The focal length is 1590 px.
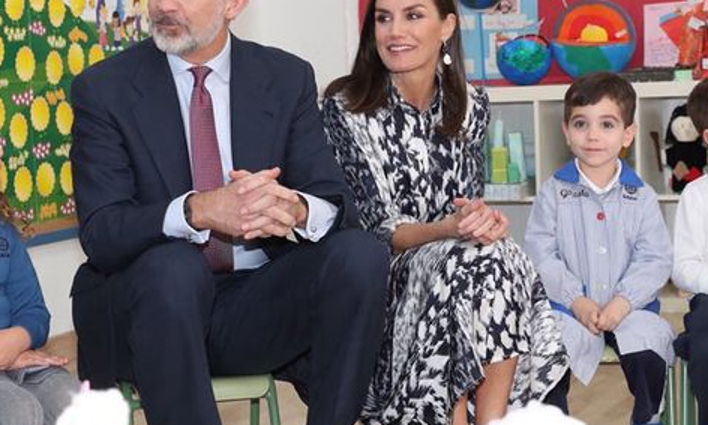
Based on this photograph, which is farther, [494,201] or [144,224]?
[494,201]

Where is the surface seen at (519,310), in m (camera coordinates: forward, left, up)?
(3.06, -0.32, -0.19)

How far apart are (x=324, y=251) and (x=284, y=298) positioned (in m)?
0.12

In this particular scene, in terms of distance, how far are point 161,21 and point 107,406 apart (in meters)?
1.95

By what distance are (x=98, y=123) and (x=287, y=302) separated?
51cm

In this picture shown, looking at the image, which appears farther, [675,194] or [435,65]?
[675,194]

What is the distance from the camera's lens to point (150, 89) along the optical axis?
10.2ft

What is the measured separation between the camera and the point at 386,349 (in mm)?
3168

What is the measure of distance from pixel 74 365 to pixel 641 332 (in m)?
2.19

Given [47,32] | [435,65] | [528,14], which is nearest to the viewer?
[435,65]

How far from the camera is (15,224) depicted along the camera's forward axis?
121 inches

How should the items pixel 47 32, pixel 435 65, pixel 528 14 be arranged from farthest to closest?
pixel 528 14
pixel 47 32
pixel 435 65

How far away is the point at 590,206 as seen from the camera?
3576 mm

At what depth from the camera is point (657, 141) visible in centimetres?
591

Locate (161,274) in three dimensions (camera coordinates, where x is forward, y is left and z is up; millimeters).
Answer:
(2832, 345, -110)

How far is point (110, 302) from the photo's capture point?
3.00 metres

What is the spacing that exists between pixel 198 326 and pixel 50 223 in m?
2.57

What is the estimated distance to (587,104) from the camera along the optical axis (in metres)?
3.60

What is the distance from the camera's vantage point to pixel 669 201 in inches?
232

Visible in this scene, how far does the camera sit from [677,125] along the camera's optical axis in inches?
224

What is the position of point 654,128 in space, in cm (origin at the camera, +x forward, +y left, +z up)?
(593, -111, 31)

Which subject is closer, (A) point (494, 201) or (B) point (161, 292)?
(B) point (161, 292)

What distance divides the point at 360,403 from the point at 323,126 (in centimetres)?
59
